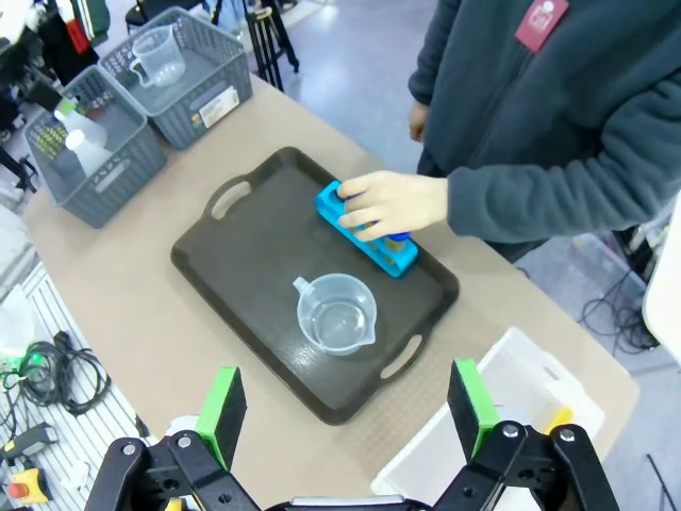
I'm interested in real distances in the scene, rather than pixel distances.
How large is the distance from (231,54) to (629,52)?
691 millimetres

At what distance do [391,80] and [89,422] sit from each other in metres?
1.959

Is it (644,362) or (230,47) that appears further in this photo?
(644,362)

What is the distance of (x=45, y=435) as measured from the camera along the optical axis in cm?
59.7

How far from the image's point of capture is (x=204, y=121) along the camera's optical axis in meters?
0.679

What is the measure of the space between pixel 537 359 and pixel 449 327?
145 mm

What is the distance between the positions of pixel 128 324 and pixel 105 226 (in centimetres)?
20.7

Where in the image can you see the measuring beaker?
(335, 316)

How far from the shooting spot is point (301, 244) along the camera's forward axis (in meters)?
0.616

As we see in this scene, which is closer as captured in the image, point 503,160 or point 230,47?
point 503,160

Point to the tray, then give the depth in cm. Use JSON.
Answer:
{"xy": [246, 266], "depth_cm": 60.6}

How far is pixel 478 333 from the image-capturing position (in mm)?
563

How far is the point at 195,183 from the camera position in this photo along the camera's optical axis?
2.191ft

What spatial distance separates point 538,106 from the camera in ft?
1.396

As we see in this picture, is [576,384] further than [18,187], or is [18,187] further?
[18,187]

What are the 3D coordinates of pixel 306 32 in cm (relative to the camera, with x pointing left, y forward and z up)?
(20.7, 203.4, 138.0)

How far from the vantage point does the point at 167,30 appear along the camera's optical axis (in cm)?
67.2

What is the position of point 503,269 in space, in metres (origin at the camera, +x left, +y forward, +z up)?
(-0.265, 0.595, -0.012)

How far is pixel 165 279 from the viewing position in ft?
1.993
